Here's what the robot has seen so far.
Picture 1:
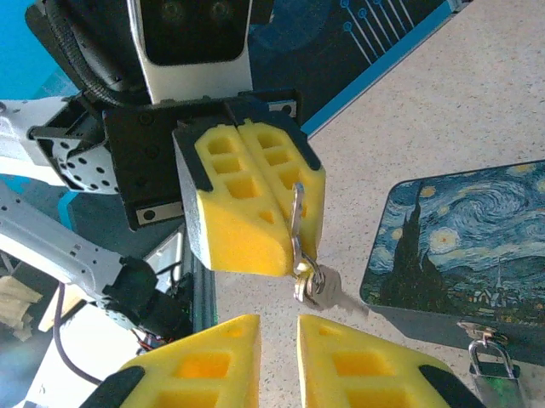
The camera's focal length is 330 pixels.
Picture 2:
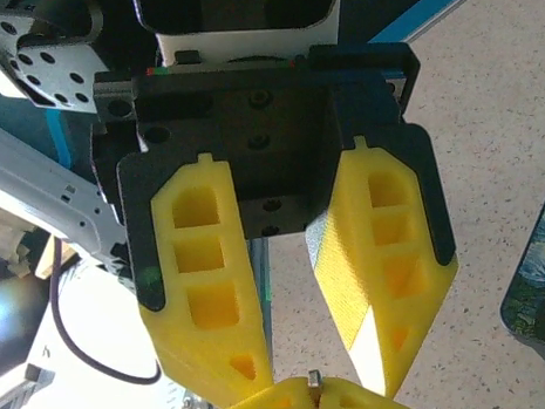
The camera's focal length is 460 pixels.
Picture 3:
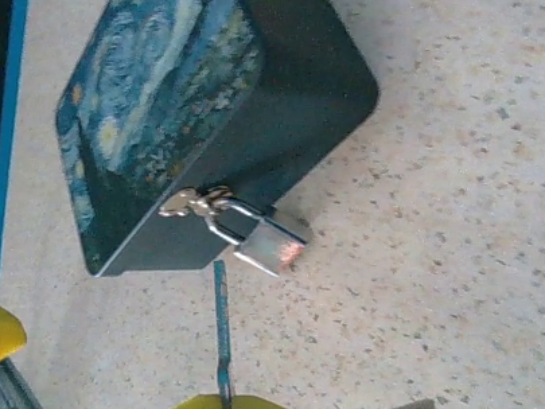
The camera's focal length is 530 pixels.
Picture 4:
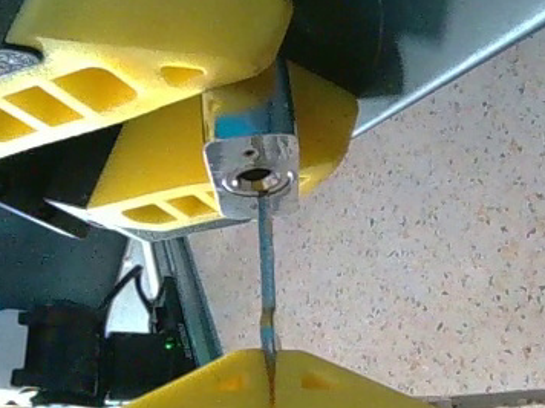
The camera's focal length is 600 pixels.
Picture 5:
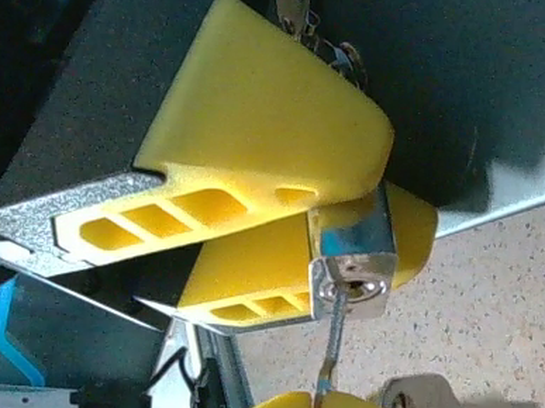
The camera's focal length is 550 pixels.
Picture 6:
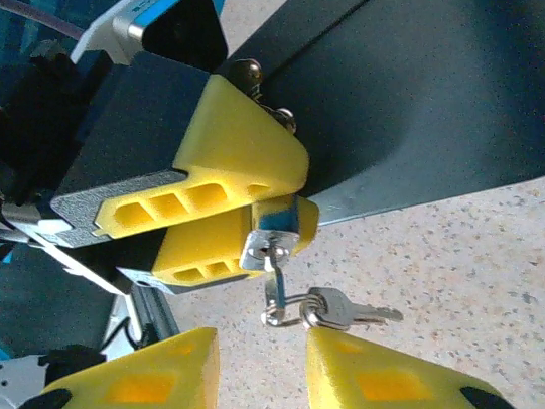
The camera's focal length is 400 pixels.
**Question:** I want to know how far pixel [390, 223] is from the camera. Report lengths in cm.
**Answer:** Close to 25.6 centimetres.

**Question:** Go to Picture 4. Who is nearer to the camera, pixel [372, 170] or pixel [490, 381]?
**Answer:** The nearer one is pixel [490, 381].

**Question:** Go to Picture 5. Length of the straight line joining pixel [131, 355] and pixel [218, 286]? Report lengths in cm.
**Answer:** About 79.6 centimetres, straight-line.

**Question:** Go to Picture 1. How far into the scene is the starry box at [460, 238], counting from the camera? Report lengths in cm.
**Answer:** I'd say 24.5 centimetres.

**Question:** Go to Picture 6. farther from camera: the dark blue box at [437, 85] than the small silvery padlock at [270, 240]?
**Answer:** no

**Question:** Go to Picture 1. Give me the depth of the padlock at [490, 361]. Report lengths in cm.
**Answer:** Its depth is about 24.7 centimetres.

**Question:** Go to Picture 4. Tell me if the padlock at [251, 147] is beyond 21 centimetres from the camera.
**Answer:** no

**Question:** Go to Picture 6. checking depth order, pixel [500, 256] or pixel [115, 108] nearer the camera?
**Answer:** Pixel [115, 108].

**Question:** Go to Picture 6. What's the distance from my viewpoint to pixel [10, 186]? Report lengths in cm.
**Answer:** Approximately 11.6 centimetres.

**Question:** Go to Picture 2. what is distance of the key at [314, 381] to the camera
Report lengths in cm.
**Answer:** I'd say 8.4 centimetres.

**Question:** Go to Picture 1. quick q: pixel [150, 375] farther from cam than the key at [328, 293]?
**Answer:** no

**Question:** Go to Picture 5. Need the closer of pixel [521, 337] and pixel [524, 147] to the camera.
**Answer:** Should be pixel [524, 147].

